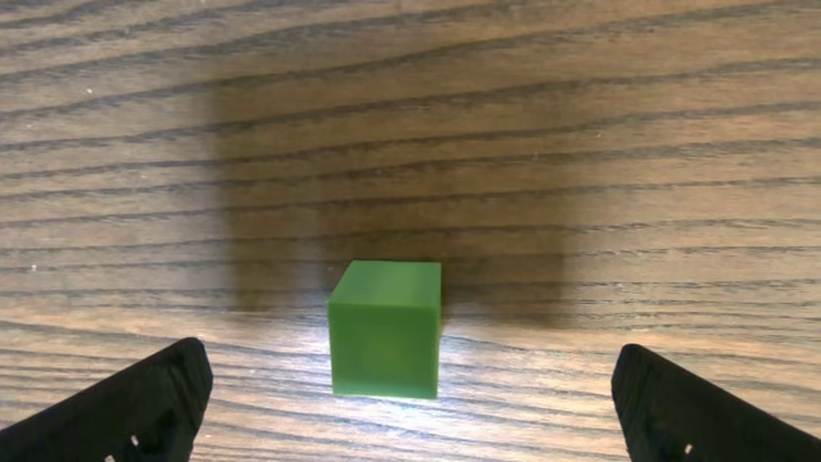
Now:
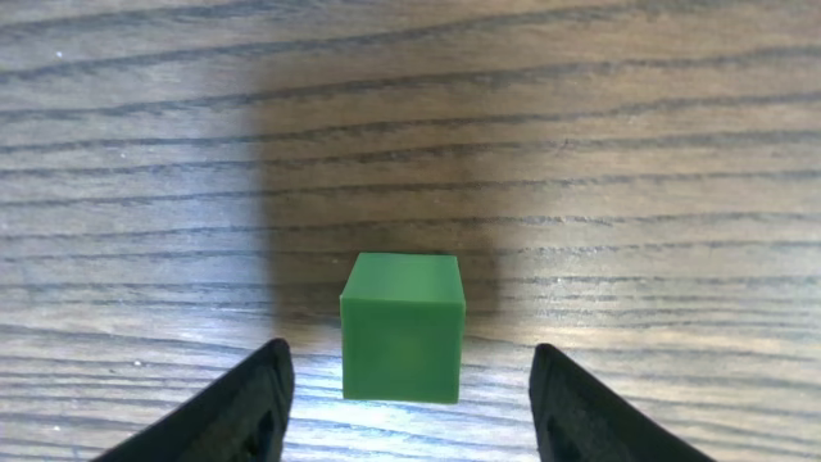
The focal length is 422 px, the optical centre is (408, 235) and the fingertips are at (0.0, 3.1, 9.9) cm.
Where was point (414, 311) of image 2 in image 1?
[393, 314]
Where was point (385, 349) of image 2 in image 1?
[368, 349]
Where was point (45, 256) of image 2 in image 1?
[80, 265]
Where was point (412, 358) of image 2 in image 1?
[392, 358]
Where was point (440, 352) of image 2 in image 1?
[417, 352]
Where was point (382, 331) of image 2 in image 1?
[365, 333]
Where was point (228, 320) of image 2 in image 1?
[238, 322]
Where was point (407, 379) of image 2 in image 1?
[388, 377]
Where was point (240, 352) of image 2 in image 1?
[249, 351]
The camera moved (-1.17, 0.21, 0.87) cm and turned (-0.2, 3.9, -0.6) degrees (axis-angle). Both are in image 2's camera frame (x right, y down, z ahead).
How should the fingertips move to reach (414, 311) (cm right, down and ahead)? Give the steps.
Match in image 1: (393, 314)
Lens distortion: small
Without the rotation = (393, 314) rotated by (0.2, -3.9, 0.6) degrees = (363, 313)
Parallax in x = 363 - 414 = -51 px
Pixels from centre = 363 - 408 = -45 px
Depth = (focal length × move right - pixels from centre × move ahead) / parallax = (422 × (-1.17) - (-45) × 0.87) / (-51) = (-493.74 - (-39.15)) / (-51) = -454.59 / (-51) = 8.9 cm
Right of the camera = (x - centre x) × depth / focal length = (414 - 408) × 8.9 / 422 = 0.1 cm
Down from the camera = (y - centre y) × depth / focal length = (311 - 235) × 8.9 / 422 = 1.6 cm
From the fingertips = (right, down, depth) - fingertips = (0.1, 1.6, 8.9) - (0.0, 3.1, 9.9) = (0.1, -1.5, -1.0) cm
Would closing now pinch that exact spot? maybe
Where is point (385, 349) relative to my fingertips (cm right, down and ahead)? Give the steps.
Match in image 1: (368, 349)
Lens distortion: small
Without the rotation = (368, 349) rotated by (0.2, -3.9, 0.6) degrees = (338, 348)
Parallax in x = 338 - 385 = -47 px
Pixels from centre = 338 - 408 = -70 px
Depth = (focal length × move right - pixels from centre × move ahead) / parallax = (422 × (-1.17) - (-70) × 0.87) / (-47) = (-493.74 - (-60.9)) / (-47) = -432.84 / (-47) = 9.2 cm
Right of the camera = (x - centre x) × depth / focal length = (385 - 408) × 9.2 / 422 = -0.5 cm
Down from the camera = (y - centre y) × depth / focal length = (349 - 235) × 9.2 / 422 = 2.5 cm
From the fingertips = (right, down, depth) - fingertips = (-0.5, 2.5, 9.2) - (0.0, 3.1, 9.9) = (-0.5, -0.6, -0.7) cm
Would closing now pinch that exact spot? yes
